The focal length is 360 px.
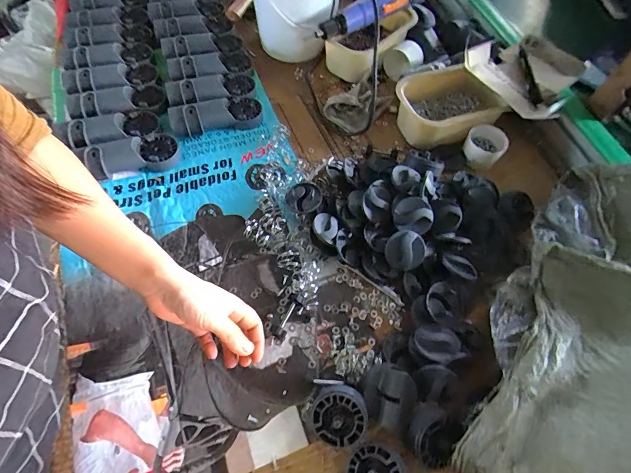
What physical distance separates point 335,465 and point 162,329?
0.910 ft

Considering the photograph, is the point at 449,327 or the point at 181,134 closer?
the point at 449,327

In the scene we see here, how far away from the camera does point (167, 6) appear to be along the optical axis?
0.762 m

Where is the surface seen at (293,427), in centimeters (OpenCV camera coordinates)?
(-2.7, 22.9, 43.1)

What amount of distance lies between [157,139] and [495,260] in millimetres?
580

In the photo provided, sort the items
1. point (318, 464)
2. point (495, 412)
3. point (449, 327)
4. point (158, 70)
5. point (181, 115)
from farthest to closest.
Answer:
1. point (158, 70)
2. point (181, 115)
3. point (449, 327)
4. point (318, 464)
5. point (495, 412)

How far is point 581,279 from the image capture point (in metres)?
0.456

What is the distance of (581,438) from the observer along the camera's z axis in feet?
1.138

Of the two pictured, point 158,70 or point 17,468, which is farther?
point 158,70

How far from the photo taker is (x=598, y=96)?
0.620m

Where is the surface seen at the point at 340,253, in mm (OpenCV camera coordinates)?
(37, 25, 527)

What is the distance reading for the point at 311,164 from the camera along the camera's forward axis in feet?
2.082

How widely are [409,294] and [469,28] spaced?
614 millimetres

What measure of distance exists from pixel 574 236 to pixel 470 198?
15.3 cm

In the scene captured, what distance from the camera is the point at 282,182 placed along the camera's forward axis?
1.944 ft

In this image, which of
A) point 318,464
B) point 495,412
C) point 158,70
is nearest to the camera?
point 495,412

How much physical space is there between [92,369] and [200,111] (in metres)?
0.448

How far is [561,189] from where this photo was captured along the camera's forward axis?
0.590m

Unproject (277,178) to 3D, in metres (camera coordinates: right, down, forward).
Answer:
(-0.063, -0.096, 0.592)

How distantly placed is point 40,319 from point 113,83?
1.875 feet

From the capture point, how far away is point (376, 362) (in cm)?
45.7

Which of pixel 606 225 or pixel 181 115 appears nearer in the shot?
pixel 606 225

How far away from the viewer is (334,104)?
0.679m
